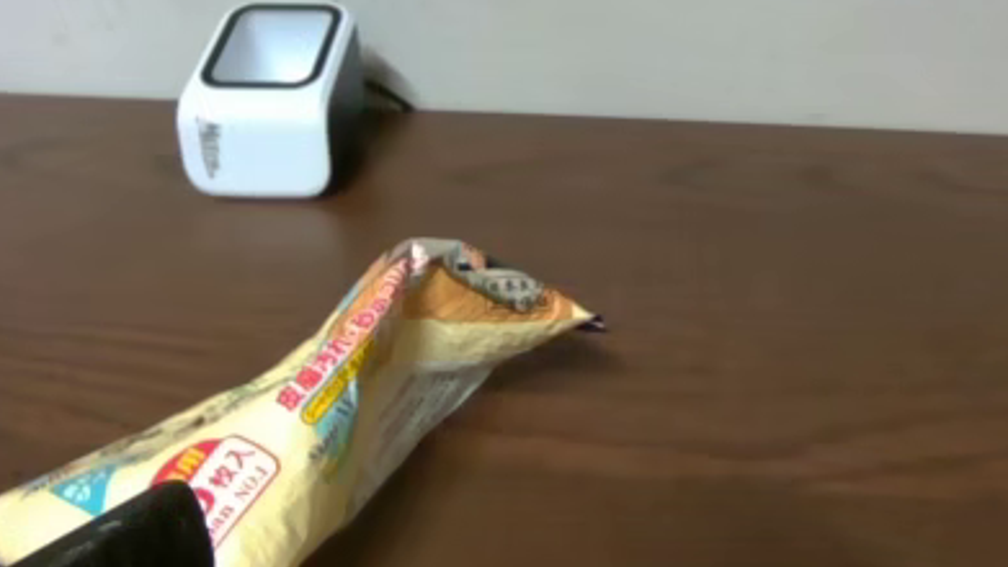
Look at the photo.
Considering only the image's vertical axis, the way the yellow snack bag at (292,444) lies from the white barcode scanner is down.
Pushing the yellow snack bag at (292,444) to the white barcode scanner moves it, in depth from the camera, farther
